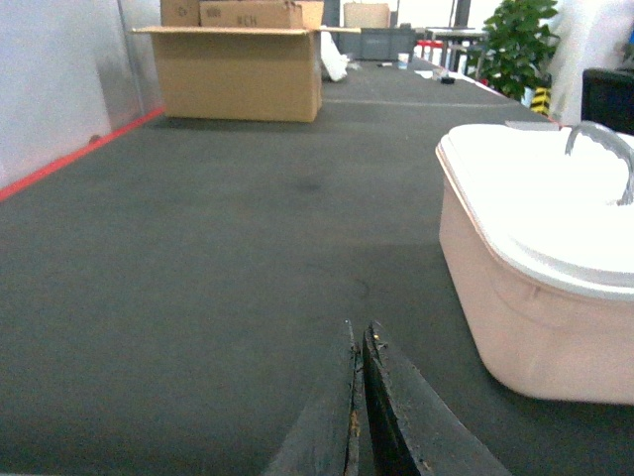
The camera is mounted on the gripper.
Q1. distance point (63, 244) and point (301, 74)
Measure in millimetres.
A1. 788mm

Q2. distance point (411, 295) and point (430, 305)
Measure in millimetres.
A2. 27mm

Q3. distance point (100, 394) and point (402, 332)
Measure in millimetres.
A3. 291mm

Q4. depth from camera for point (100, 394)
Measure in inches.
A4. 13.9in

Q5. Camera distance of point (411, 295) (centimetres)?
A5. 47.3cm

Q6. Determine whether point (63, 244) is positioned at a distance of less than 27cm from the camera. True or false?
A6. false

